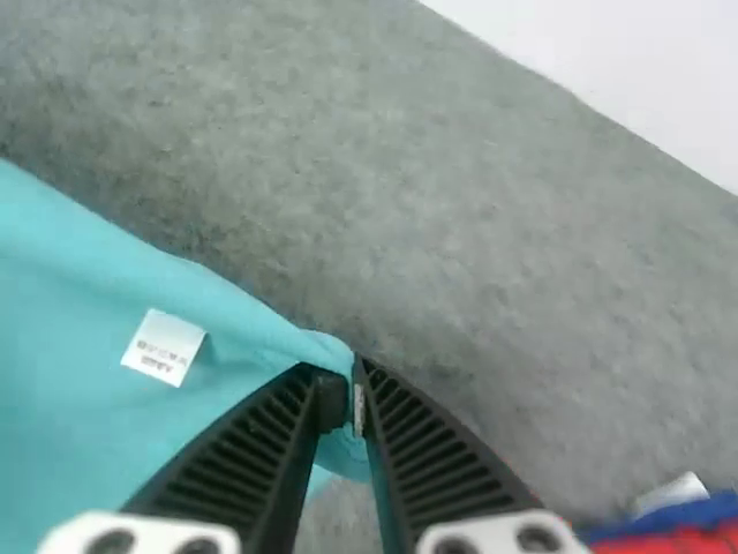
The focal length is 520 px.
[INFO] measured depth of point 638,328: 13.9 inches
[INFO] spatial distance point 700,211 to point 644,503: 9.4 inches
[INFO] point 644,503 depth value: 11.9 inches
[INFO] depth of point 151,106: 11.7 inches
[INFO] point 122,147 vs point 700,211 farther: point 700,211
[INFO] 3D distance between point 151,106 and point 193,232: 3.2 inches
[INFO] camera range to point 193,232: 11.0 inches
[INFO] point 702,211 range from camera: 16.4 inches
